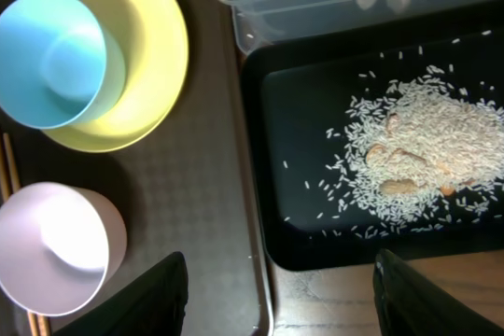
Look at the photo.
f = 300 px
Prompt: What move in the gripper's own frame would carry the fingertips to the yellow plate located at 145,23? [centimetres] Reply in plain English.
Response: From the current fingertip position, the yellow plate located at 145,23 is reached by moving 12.9cm left, 7.6cm up and 25.4cm forward.

